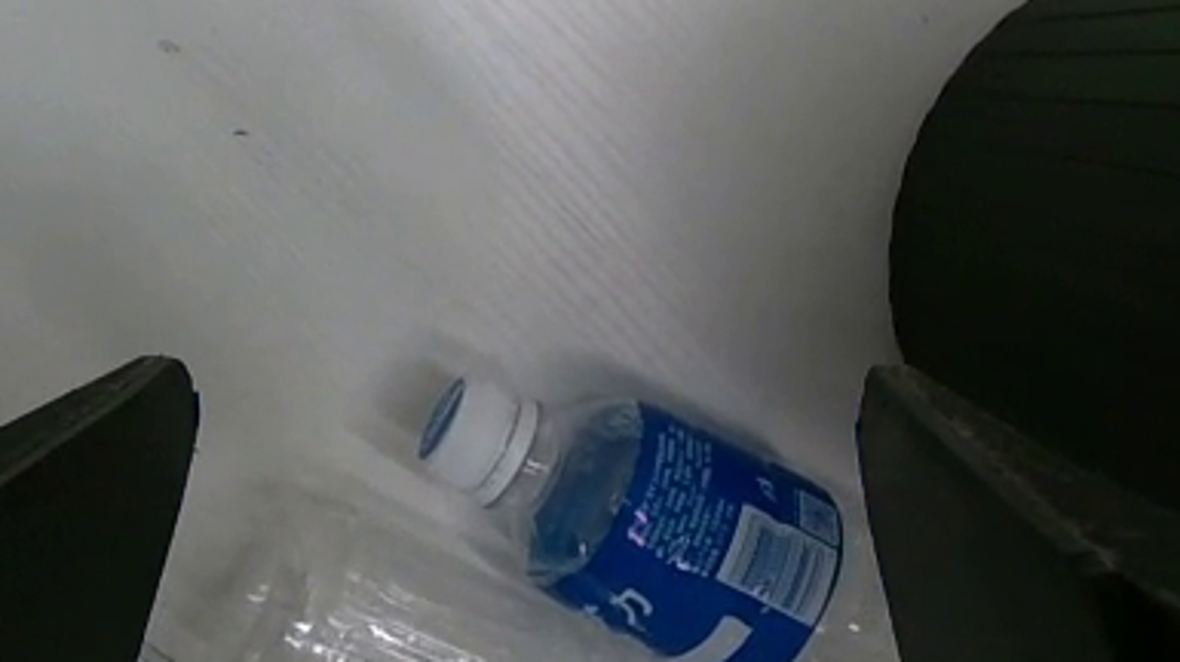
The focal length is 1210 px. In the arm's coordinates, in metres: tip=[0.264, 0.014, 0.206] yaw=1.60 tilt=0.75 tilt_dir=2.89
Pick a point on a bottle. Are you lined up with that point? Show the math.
Bottle: pixel (384, 657)
Where the gripper would land if it went straight down: (375, 195)
Error right in the image ≈ -0.004 m
Error up in the image ≈ -0.117 m
Image right, in the arm's axes = (cos(yaw), sin(yaw)) = (cos(1.60), sin(1.60)) = (-0.029, 1.000)
Image up, in the arm's axes = (-sin(yaw), cos(yaw)) = (-1.000, -0.029)
Move = error right × image right + error up × image up = -0.004 × (-0.029, 1.000) + (-0.117) × (-1.000, -0.029) = (0.117, -0.001) m
New position = tip + move = (0.264, 0.014) + (0.117, -0.001) = (0.381, 0.013) m
Distance to move = √(0.117² + (-0.001)²) = 0.117 m
Lined up (within 0.02 m)? 0.117 ≥ 0.02, so no
